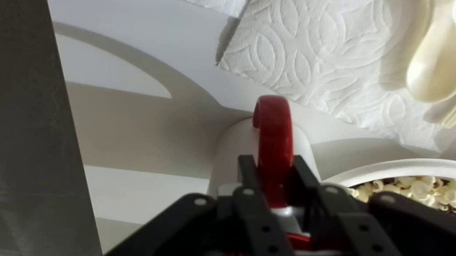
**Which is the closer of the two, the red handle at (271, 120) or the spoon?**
Comparing how far the red handle at (271, 120) and the spoon are from the camera, the nearer is the red handle.

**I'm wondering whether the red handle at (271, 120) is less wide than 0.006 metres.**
no

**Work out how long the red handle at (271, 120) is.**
Measured along its longest side, the red handle at (271, 120) is about 0.055 metres.

